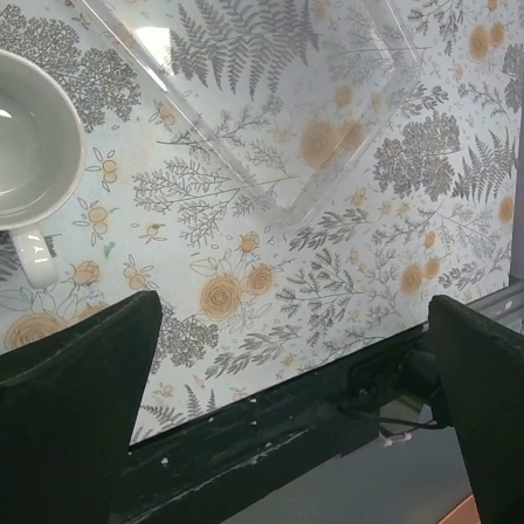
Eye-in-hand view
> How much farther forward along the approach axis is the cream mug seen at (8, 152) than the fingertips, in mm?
153
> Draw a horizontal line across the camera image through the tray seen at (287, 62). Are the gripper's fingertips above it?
No.
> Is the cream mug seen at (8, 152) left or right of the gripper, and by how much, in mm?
187 to the left
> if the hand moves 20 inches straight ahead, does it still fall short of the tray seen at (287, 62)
No.
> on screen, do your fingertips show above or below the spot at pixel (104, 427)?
Above.
